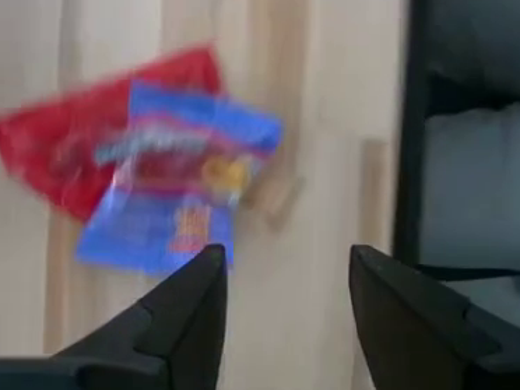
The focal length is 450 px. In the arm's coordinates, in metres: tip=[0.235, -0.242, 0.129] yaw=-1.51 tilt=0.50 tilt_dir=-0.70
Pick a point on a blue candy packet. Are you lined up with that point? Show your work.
Blue candy packet: at (196, 146)
Going straight down, the gripper lands at: (184, 225)
Gap right in the picture ≈ 0.003 m
Gap up in the picture ≈ 0.038 m
Picture right, in the arm's axes = (cos(yaw), sin(yaw)) = (cos(-1.51), sin(-1.51)) = (0.061, -0.998)
Picture up, in the arm's axes = (-sin(yaw), cos(yaw)) = (0.998, 0.061)
Move = gap right × picture right + gap up × picture up = 0.003 × (0.061, -0.998) + 0.038 × (0.998, 0.061) = (0.038, -0.001) m
Target = tip + move = (0.235, -0.242) + (0.038, -0.001) = (0.273, -0.243) m
Distance to move = √(0.038² + (-0.001)²) = 0.038 m
Lined up (within 0.02 m)? 0.038 ≥ 0.02, so no
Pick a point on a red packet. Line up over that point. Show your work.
Red packet: at (51, 133)
Going straight down, the gripper lands at: (184, 225)
Gap right in the picture ≈ -0.062 m
Gap up in the picture ≈ 0.043 m
Picture right, in the arm's axes = (cos(yaw), sin(yaw)) = (cos(-1.51), sin(-1.51)) = (0.061, -0.998)
Picture up, in the arm's axes = (-sin(yaw), cos(yaw)) = (0.998, 0.061)
Move = gap right × picture right + gap up × picture up = -0.062 × (0.061, -0.998) + 0.043 × (0.998, 0.061) = (0.039, 0.064) m
Target = tip + move = (0.235, -0.242) + (0.039, 0.064) = (0.274, -0.178) m
Distance to move = √(0.039² + 0.064²) = 0.075 m
Lined up before the move (within 0.02 m)? 0.075 ≥ 0.02, so no
